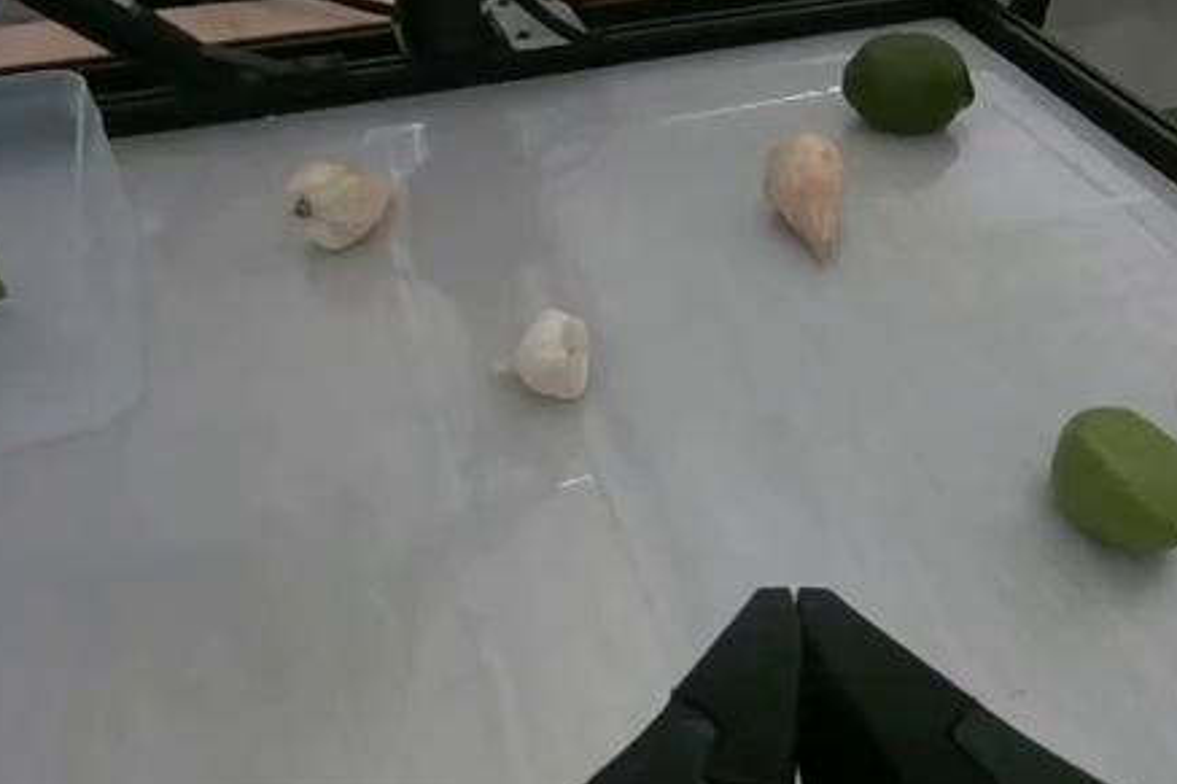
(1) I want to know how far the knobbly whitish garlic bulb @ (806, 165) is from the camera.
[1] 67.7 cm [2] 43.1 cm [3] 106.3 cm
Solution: [2] 43.1 cm
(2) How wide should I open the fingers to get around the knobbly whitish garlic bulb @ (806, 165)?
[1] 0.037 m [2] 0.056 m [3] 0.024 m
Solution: [1] 0.037 m
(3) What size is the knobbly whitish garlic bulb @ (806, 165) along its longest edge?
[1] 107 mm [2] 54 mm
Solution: [2] 54 mm
